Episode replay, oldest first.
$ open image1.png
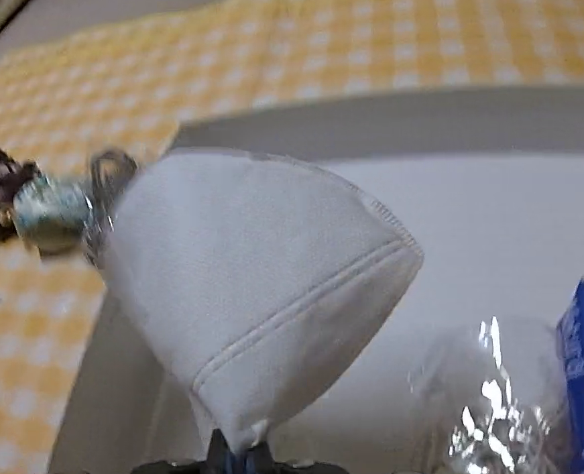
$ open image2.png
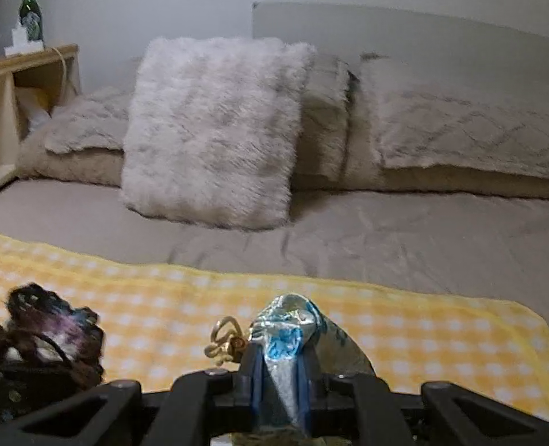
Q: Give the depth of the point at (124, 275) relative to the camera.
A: 24 inches
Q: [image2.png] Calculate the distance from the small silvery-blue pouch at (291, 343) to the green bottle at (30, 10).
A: 55 inches
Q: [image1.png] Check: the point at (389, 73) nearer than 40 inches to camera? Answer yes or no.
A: yes
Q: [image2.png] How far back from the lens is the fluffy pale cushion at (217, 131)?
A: 29 inches
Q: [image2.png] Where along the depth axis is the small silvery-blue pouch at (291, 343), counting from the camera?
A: 5 inches
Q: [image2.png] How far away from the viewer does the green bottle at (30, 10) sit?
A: 42 inches
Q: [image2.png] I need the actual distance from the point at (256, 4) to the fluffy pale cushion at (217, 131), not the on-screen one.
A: 22 inches
